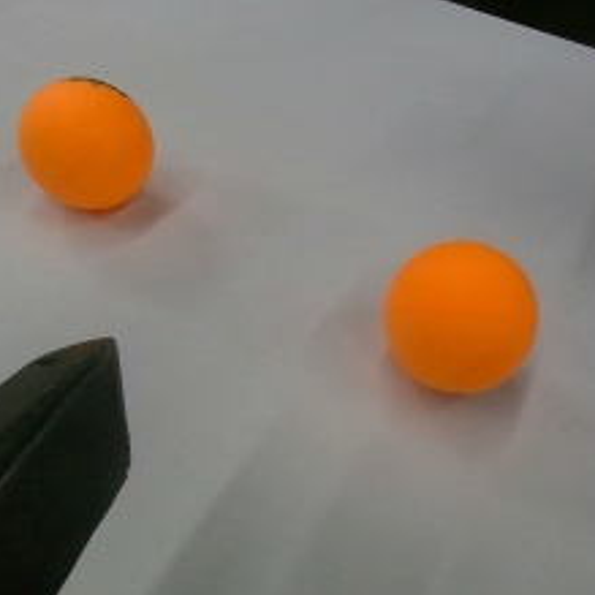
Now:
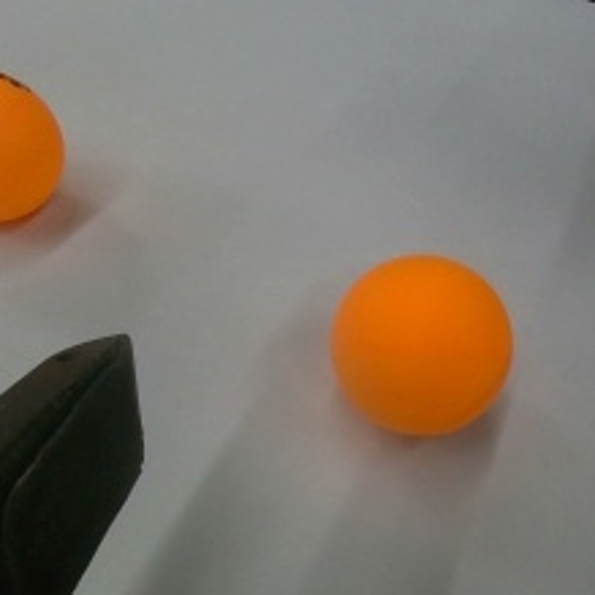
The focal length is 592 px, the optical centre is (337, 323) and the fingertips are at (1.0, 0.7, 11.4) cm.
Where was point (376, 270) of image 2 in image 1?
[425, 252]
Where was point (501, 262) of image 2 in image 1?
[526, 265]
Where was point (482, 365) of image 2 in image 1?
[513, 331]
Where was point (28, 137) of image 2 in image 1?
[127, 140]
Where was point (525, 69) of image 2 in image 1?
[547, 106]
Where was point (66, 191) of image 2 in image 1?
[152, 188]
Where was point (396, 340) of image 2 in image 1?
[443, 305]
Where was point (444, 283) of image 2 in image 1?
[483, 263]
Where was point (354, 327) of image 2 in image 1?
[407, 295]
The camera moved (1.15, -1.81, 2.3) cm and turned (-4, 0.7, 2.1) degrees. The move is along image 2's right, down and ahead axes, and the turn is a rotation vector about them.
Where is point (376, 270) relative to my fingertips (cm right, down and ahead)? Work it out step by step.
Same point in image 1: (425, 252)
Lens distortion: small
Without the rotation = (425, 252) rotated by (4, -0.7, -2.1) degrees = (415, 207)
Disparity in y = 207 - 270 = -63 px
Pixels from centre = 207 - 323 = -116 px
Depth = (focal length · move down - pixels from centre · move ahead) / disparity = (592 · (-1.81) - (-116) · 2.3) / (-63) = (-1071.52 - (-266.8)) / (-63) = -804.72 / (-63) = 12.8 cm
Right of the camera = (x - centre x) · depth / focal length = (376 - 337) · 12.8 / 592 = 0.8 cm
Down from the camera = (y - centre y) · depth / focal length = (270 - 323) · 12.8 / 592 = -1.1 cm
From the fingertips = (right, down, depth) - fingertips = (0.8, -1.1, 12.8) - (1.0, 0.7, 11.4) = (-0.2, -1.8, 1.4) cm
Between the fingers? no
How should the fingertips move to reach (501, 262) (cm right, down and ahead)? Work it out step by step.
Same point in image 1: (526, 265)
Lens distortion: small
Without the rotation = (526, 265) rotated by (4, -0.7, -2.1) degrees = (517, 216)
Disparity in y = 216 - 262 = -46 px
Pixels from centre = 216 - 323 = -107 px
Depth = (focal length · move down - pixels from centre · move ahead) / disparity = (592 · (-1.81) - (-107) · 2.3) / (-46) = (-1071.52 - (-246.1)) / (-46) = -825.42 / (-46) = 17.9 cm
Right of the camera = (x - centre x) · depth / focal length = (501 - 337) · 17.9 / 592 = 5.0 cm
Down from the camera = (y - centre y) · depth / focal length = (262 - 323) · 17.9 / 592 = -1.8 cm
From the fingertips = (right, down, depth) - fingertips = (5.0, -1.8, 17.9) - (1.0, 0.7, 11.4) = (4.0, -2.5, 6.5) cm
Between the fingers? no
